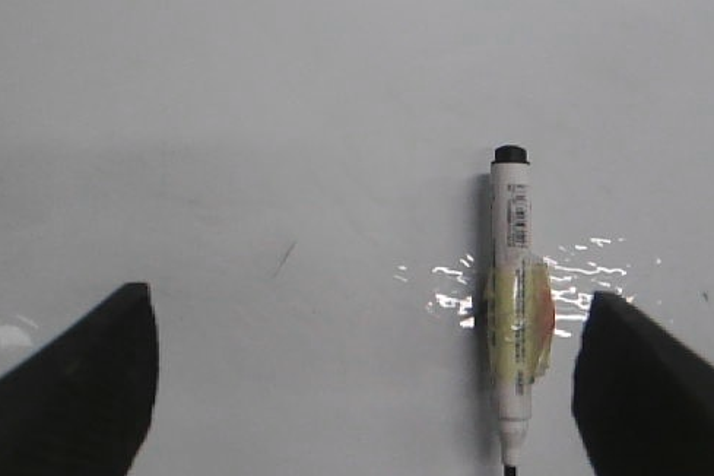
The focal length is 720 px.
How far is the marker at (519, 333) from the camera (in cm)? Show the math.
Real size ≈ 12.2 cm
Endpoints: (519, 148), (519, 463)
Size in pixels = 463 − 148 = 315 px
Depth = focal length × real size / size in pixels = 720 × 12.2 / 315 = 27.9 cm
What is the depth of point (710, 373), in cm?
8.8
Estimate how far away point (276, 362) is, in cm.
30.2
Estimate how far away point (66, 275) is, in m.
0.305
